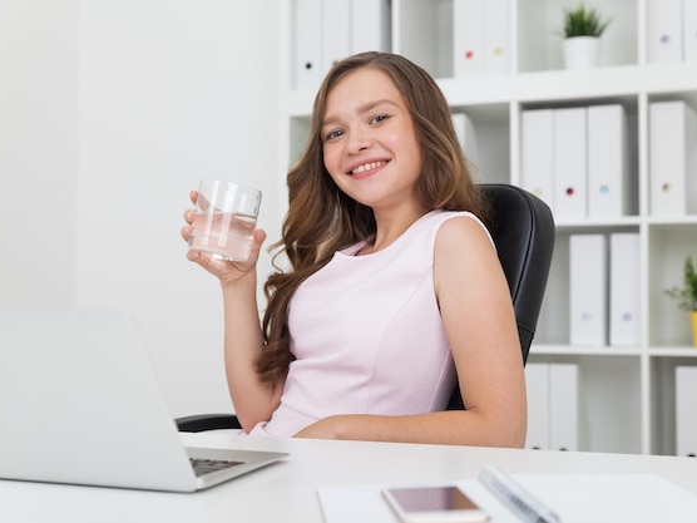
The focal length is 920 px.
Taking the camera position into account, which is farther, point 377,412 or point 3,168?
point 3,168

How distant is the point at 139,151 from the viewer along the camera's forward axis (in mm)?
3232

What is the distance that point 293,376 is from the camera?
1.54 meters

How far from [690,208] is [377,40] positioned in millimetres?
1035

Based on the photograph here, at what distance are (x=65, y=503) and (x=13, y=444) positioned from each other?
0.32ft

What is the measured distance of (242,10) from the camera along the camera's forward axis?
124 inches

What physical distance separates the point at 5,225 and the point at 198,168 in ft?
2.18

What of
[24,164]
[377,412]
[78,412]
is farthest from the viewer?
[24,164]

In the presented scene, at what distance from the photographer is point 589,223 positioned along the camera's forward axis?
2.46m

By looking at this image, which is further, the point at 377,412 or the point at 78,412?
the point at 377,412

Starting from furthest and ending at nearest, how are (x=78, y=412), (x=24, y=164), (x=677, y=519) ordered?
1. (x=24, y=164)
2. (x=78, y=412)
3. (x=677, y=519)

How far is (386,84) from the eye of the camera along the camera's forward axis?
158 cm

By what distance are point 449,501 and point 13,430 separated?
0.38 m

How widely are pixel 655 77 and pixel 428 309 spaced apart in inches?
52.4

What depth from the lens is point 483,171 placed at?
289 cm

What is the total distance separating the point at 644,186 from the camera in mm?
2424

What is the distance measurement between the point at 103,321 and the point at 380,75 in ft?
3.28

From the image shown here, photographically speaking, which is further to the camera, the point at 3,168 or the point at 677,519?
the point at 3,168

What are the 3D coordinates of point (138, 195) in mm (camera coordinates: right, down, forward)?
(-735, -232, 3222)

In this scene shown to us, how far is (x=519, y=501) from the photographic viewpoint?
2.00ft

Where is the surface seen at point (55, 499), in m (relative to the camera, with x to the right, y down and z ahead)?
(-0.23, 0.19, 0.72)

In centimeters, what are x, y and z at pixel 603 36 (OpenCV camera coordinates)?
(78, -68, 279)

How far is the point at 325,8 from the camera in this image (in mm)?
2698
